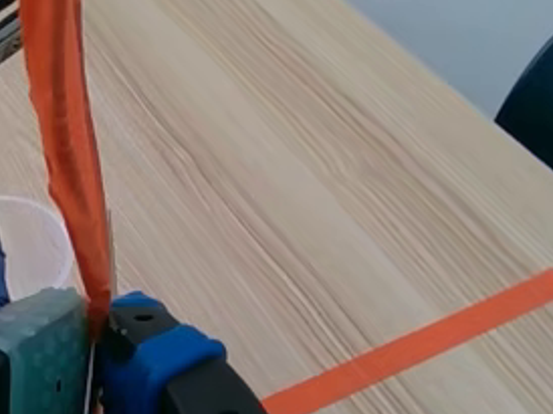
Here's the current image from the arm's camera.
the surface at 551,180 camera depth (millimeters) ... 582
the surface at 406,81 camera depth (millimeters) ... 658
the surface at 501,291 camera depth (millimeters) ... 506
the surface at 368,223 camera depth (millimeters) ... 545
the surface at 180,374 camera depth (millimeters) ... 98
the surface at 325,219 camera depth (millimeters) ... 545
